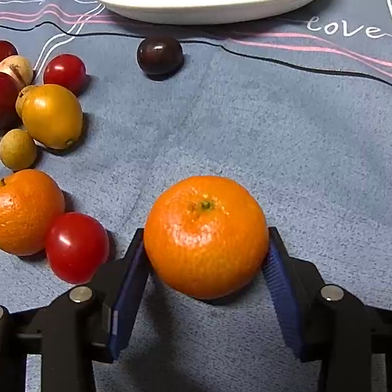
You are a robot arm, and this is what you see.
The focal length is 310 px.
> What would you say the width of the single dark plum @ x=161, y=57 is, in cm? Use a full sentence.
From the image, the width of the single dark plum @ x=161, y=57 is estimated at 3.2 centimetres.
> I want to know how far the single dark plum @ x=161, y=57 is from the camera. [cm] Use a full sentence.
The single dark plum @ x=161, y=57 is at a depth of 19.1 centimetres.
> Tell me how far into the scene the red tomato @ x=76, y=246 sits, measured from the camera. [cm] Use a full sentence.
The red tomato @ x=76, y=246 lies at roughly 11.0 centimetres from the camera.
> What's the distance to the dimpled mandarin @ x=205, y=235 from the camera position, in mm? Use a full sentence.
The dimpled mandarin @ x=205, y=235 lies at roughly 94 millimetres from the camera.
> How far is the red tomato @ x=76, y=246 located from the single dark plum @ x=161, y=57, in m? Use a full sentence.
distance from the red tomato @ x=76, y=246 to the single dark plum @ x=161, y=57 is roughly 0.132 metres
